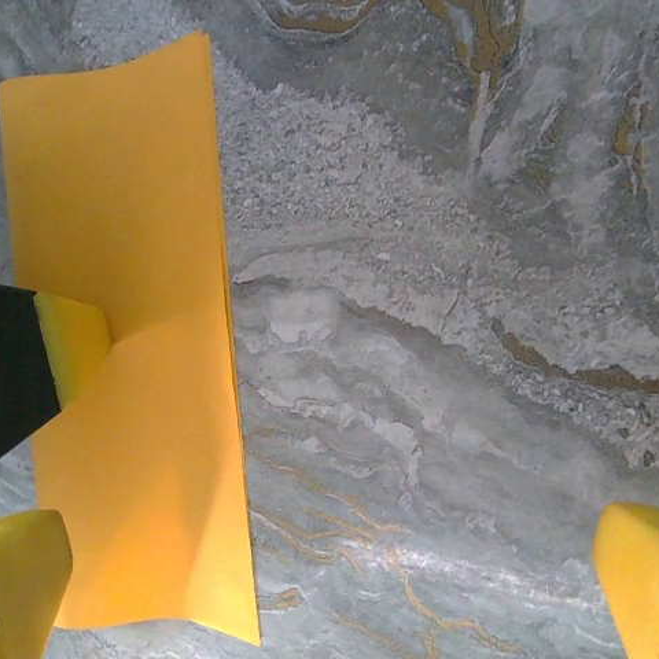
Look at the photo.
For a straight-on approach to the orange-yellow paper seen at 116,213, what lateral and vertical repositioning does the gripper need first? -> 3.0 inches to the left and 1.1 inches up, roughly.
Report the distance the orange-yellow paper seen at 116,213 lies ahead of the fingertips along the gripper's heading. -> Approximately 4.9 inches.
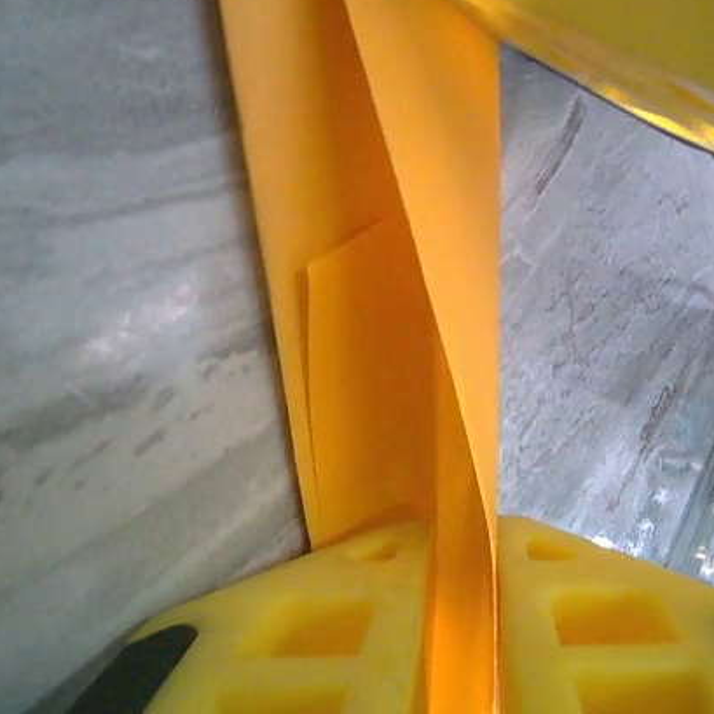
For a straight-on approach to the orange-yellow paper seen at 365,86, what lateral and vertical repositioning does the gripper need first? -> 0.4 inches to the left and 2.4 inches up, roughly.
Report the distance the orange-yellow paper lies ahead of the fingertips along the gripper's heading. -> Approximately 0.3 inches.
